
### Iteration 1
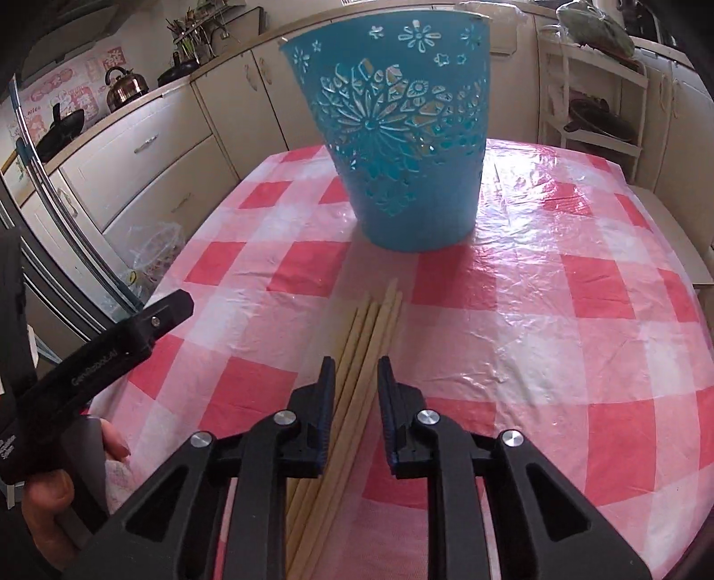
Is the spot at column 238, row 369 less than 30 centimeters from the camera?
Yes.
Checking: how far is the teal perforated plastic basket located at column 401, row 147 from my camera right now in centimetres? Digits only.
12.7
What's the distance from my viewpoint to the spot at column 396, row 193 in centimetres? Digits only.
15.4

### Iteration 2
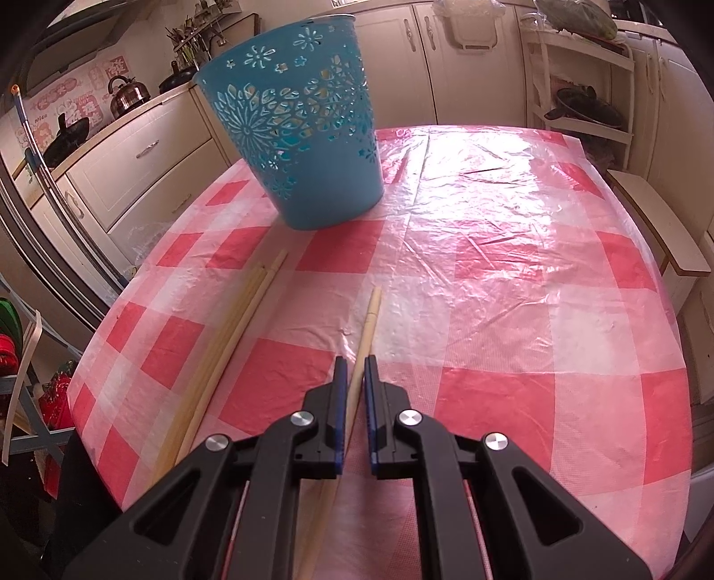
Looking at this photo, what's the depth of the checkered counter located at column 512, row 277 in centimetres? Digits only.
13.9
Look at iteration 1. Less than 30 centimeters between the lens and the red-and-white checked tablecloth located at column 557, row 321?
Yes.

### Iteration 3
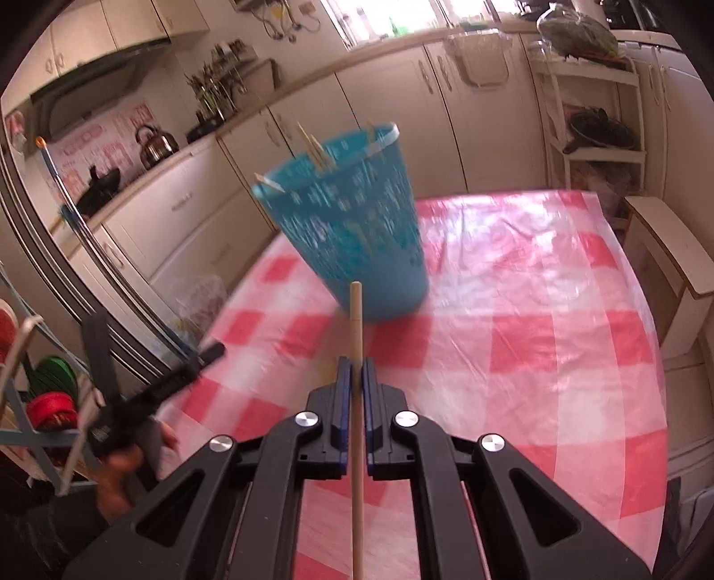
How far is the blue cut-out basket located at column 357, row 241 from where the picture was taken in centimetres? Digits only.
19.5

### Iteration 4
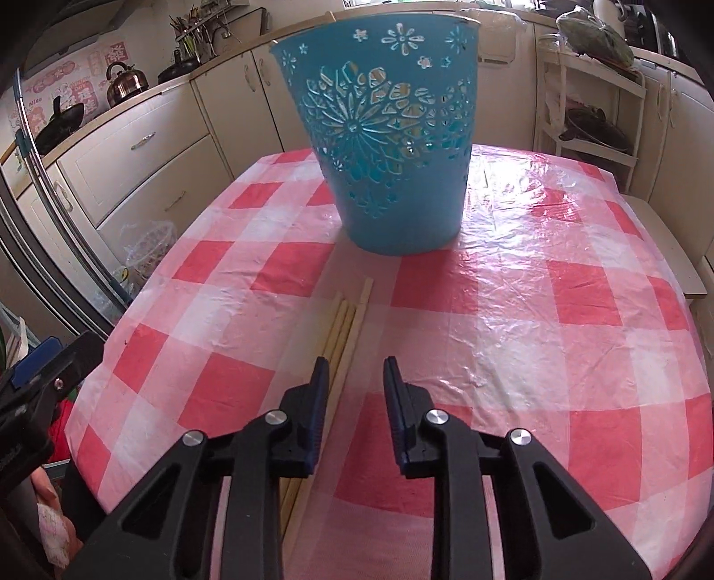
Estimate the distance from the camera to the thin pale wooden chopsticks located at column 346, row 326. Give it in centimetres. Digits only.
16.3
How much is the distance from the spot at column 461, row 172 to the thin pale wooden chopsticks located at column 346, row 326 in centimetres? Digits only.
12.2
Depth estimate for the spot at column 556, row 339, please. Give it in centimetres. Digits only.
12.8
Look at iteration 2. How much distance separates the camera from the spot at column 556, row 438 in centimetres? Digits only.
8.0
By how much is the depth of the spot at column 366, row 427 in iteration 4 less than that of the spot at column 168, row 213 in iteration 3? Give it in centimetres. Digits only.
84.3
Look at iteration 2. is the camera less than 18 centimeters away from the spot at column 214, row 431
Yes.
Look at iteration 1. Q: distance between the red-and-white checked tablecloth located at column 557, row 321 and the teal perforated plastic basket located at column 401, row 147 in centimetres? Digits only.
13.4
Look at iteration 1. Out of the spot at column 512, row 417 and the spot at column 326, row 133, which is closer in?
spot at column 512, row 417
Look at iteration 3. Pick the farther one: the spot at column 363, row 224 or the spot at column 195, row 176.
spot at column 195, row 176
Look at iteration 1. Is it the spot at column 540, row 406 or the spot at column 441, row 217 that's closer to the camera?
spot at column 540, row 406
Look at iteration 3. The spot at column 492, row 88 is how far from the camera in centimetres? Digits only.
67.4
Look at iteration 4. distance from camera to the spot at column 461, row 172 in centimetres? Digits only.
15.4
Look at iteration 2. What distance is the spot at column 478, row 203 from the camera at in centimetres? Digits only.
18.8
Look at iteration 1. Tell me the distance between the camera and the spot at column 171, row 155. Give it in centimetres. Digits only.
88.1
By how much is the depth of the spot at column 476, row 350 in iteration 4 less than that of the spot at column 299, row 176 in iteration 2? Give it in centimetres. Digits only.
3.9
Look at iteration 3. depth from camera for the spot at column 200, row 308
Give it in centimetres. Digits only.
85.7
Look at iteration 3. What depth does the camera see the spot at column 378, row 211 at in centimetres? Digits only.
18.5
